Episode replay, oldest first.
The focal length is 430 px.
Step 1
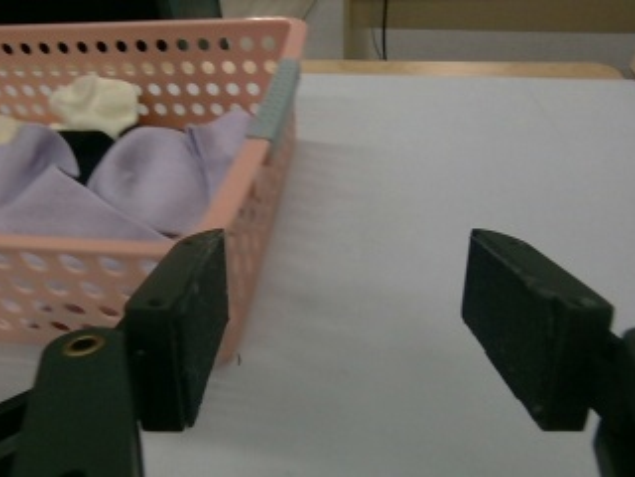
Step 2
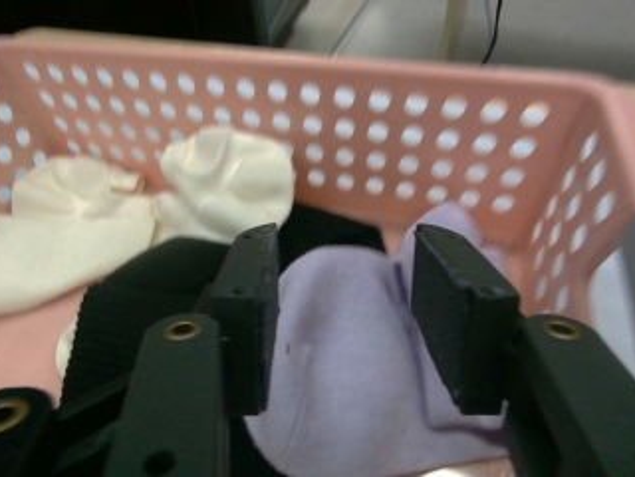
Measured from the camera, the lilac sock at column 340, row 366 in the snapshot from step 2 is 15 cm away.
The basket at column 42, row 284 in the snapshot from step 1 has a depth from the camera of 17 cm.
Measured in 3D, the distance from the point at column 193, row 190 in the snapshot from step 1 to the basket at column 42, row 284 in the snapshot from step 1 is 11 cm.
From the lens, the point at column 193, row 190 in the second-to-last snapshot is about 26 cm away.
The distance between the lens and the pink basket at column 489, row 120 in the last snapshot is 17 cm.
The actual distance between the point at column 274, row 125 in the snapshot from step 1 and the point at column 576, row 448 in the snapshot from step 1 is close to 17 cm.
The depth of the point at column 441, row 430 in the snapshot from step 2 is 15 cm.
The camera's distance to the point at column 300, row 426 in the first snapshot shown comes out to 17 cm.
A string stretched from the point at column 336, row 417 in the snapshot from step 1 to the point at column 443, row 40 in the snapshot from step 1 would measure 239 cm.
